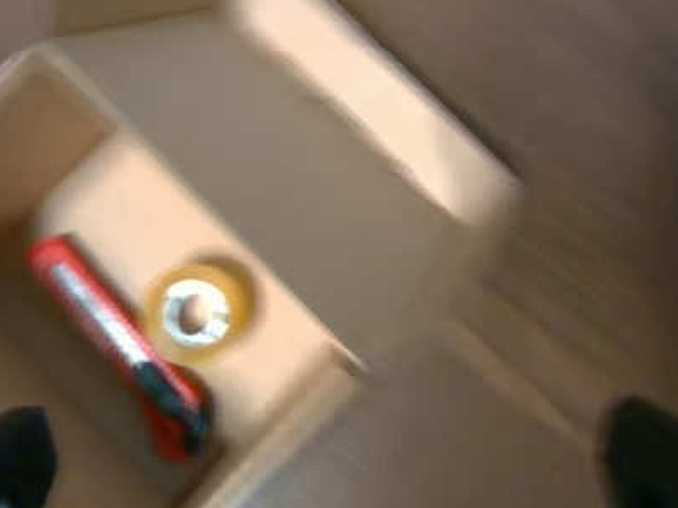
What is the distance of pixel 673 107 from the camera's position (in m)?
0.325

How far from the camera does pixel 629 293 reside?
32.0 centimetres

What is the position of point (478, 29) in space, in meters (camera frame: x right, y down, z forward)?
(0.082, -0.132, 0.323)

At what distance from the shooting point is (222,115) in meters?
0.251

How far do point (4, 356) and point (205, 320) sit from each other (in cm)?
10.4

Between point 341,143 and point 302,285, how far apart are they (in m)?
0.121

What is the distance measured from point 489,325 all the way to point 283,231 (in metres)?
0.148

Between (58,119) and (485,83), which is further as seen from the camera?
(485,83)

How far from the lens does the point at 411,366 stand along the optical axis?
0.314m

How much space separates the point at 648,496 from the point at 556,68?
0.290 m

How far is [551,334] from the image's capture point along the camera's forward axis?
1.043 ft

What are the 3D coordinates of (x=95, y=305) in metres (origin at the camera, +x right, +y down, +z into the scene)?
(-0.135, 0.029, 0.298)

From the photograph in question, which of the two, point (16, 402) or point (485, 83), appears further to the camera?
point (485, 83)

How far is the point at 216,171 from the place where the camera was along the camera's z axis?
225 millimetres

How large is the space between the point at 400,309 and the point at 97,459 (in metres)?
0.175

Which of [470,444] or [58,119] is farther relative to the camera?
[470,444]

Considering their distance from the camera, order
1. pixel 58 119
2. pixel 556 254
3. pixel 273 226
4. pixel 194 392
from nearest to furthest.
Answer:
pixel 273 226, pixel 58 119, pixel 194 392, pixel 556 254

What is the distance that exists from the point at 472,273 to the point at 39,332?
0.808 feet

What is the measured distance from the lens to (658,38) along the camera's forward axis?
32.6cm

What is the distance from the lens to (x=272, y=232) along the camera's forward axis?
0.736 ft

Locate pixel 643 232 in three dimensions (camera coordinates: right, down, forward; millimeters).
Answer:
(175, -12, 322)

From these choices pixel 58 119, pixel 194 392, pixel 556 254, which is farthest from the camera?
pixel 556 254

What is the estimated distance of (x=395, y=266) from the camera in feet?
0.872
